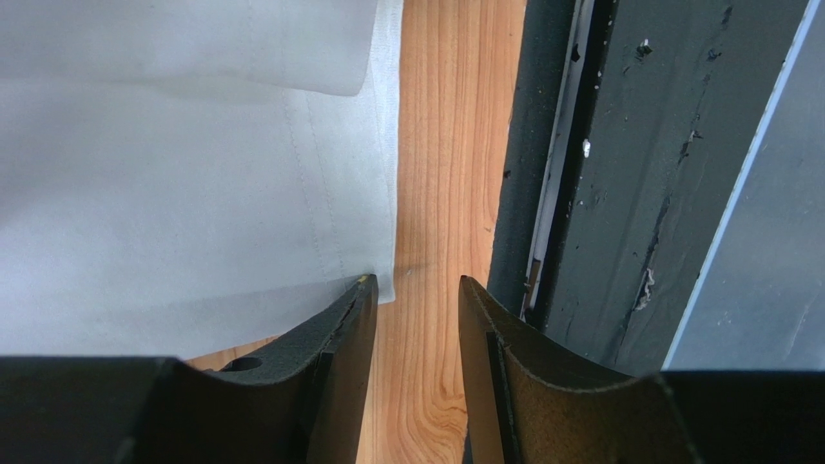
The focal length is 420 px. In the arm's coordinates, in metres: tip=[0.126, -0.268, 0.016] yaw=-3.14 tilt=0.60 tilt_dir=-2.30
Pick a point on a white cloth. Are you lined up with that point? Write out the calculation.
White cloth: pixel (198, 185)
Going straight down, the gripper lands at: (401, 272)
Error right in the picture ≈ -0.062 m
Error up in the picture ≈ 0.045 m
Picture right, in the arm's axes = (cos(yaw), sin(yaw)) = (cos(-3.14), sin(-3.14)) = (-1.000, -0.002)
Picture up, in the arm's axes = (-sin(yaw), cos(yaw)) = (0.002, -1.000)
Move = error right × picture right + error up × picture up = -0.062 × (-1.000, -0.002) + 0.045 × (0.002, -1.000) = (0.062, -0.045) m
Target = tip + move = (0.126, -0.268) + (0.062, -0.045) = (0.188, -0.313) m
Length of the move = √(0.062² + (-0.045)²) = 0.077 m
Lined up (within 0.02 m)? 0.077 ≥ 0.02, so no
